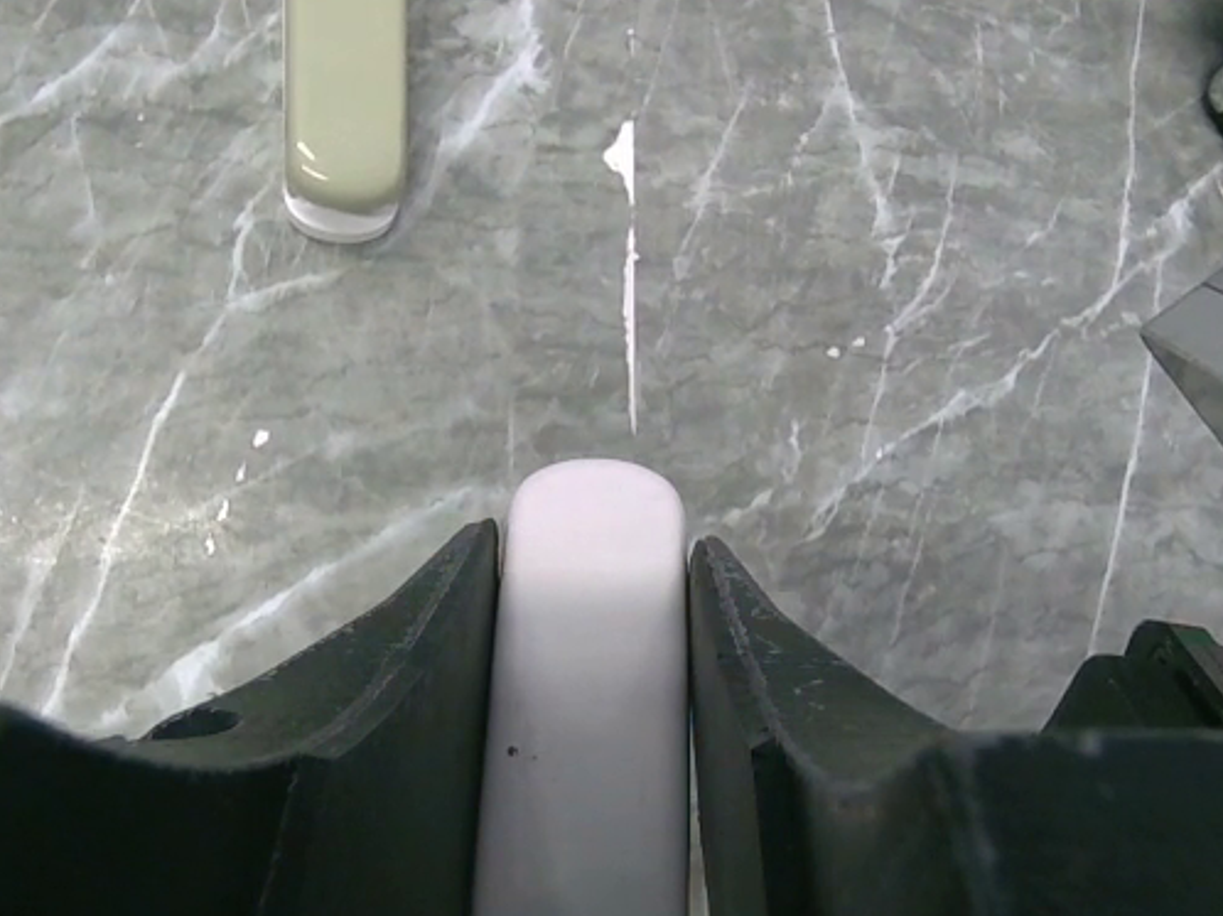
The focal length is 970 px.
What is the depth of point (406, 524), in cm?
25.3
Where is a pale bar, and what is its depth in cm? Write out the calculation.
Pixel: (588, 683)
Edge pixels: (487, 741), (686, 741)
Size in pixels = 686 − 487 = 199 px
Actual size ≈ 2.6 cm
Depth = focal length × actual size ÷ size in pixels = 970 × 2.6 ÷ 199 = 12.7 cm
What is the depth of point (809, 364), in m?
0.305
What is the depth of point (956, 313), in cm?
32.9
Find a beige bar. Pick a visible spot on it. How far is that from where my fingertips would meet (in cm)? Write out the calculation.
Where the fingertips would meet: pixel (599, 555), depth ≈ 14.9 cm
Beige bar: pixel (342, 45), depth ≈ 22.7 cm
Ahead = object depth − fingertip depth = 22.7 − 14.9 = 7.8 cm
Right of the fingertips ≈ -6.4 cm
Down from the fingertips ≈ -11.2 cm
Total distance = √(ahead² + right² + down²) = √(7.8² + (-6.4)² + (-11.2)²) = 15.1 cm
